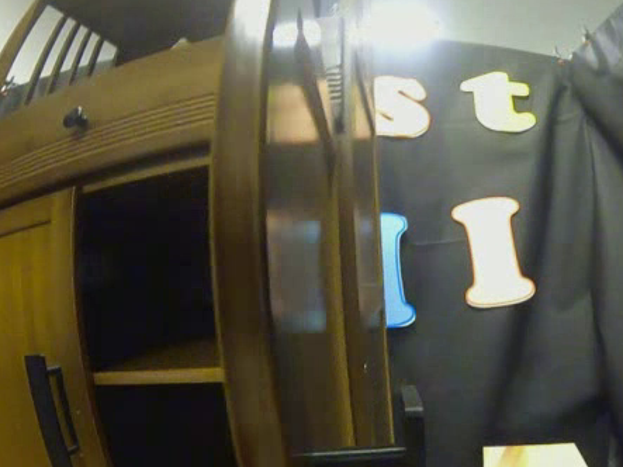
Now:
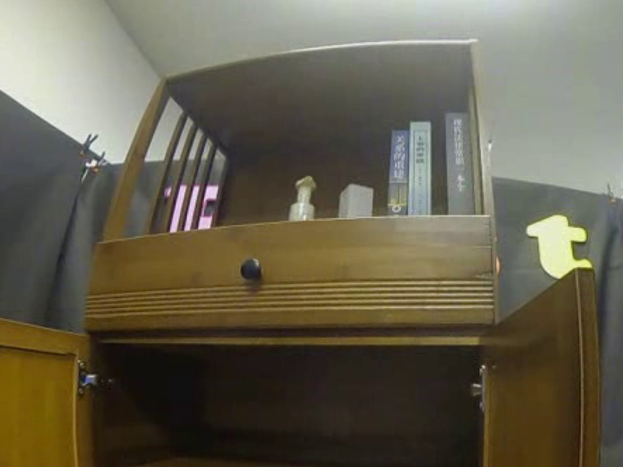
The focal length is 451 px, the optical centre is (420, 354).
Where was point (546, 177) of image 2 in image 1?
[487, 39]
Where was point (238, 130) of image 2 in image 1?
[126, 23]
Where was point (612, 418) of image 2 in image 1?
[563, 286]
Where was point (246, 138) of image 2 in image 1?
[135, 29]
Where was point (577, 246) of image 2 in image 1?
[518, 100]
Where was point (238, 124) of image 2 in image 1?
[125, 18]
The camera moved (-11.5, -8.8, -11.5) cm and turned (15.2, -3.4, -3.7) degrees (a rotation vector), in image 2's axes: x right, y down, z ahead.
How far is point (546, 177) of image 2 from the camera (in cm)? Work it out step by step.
In image 1: (487, 39)
Lens distortion: too large to triangulate
Depth ≈ 154.0 cm
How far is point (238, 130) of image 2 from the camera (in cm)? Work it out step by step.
In image 1: (126, 23)
Lens distortion: too large to triangulate
Depth ≈ 80.4 cm
